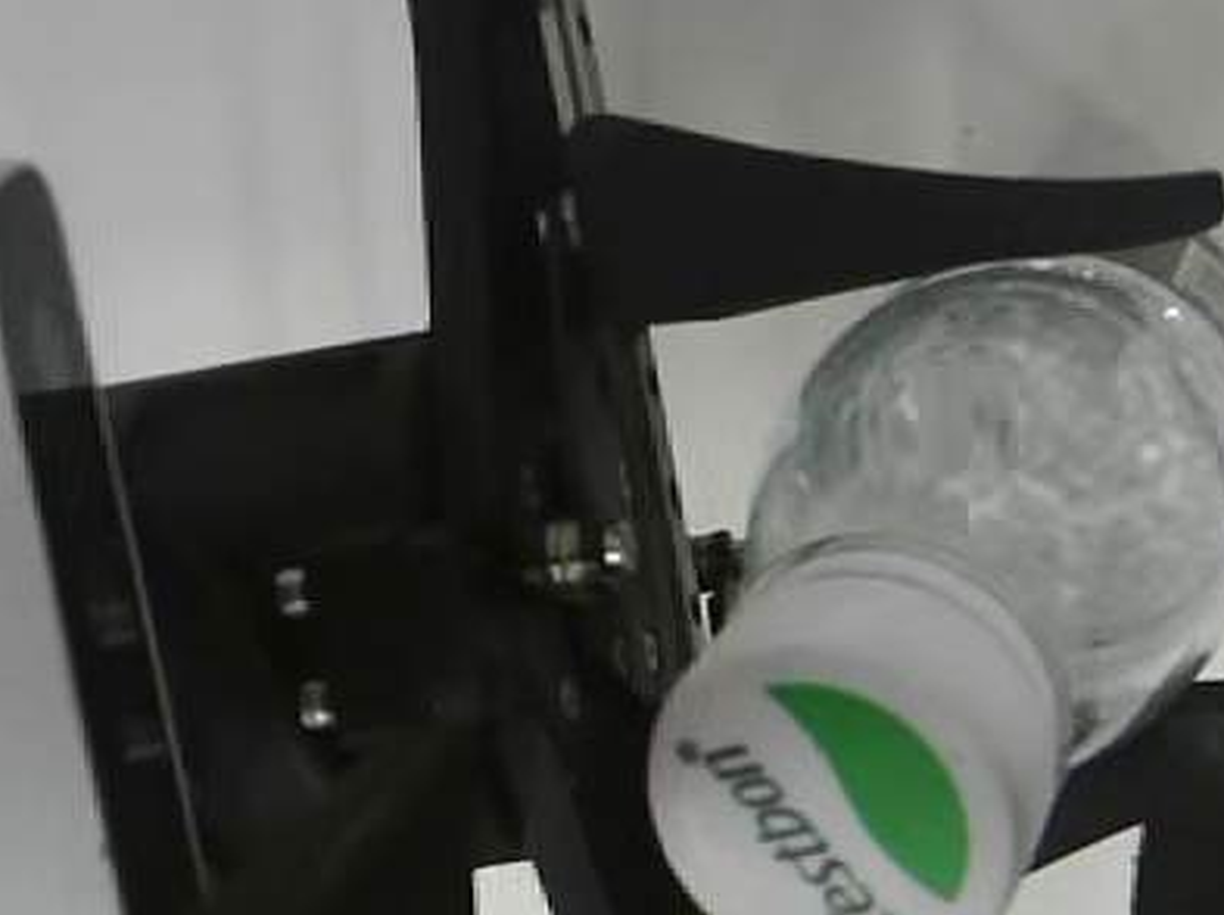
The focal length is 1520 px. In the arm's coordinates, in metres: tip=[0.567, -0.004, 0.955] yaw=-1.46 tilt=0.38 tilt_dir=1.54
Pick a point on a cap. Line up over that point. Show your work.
Cap: at (851, 798)
Spot straight below the gripper: (812, 833)
Error right in the image ≈ 0.004 m
Error up in the image ≈ 0.006 m
Image right, in the arm's axes = (cos(yaw), sin(yaw)) = (cos(-1.46), sin(-1.46)) = (0.111, -0.994)
Image up, in the arm's axes = (-sin(yaw), cos(yaw)) = (0.994, 0.111)
Move = error right × image right + error up × image up = 0.004 × (0.111, -0.994) + 0.006 × (0.994, 0.111) = (0.006, -0.003) m
New position = tip + move = (0.567, -0.004) + (0.006, -0.003) = (0.573, -0.007) m
Length of the move = √(0.006² + (-0.003)²) = 0.007 m
Lined up before moving (within 0.02 m)? 0.007 < 0.02, so yes
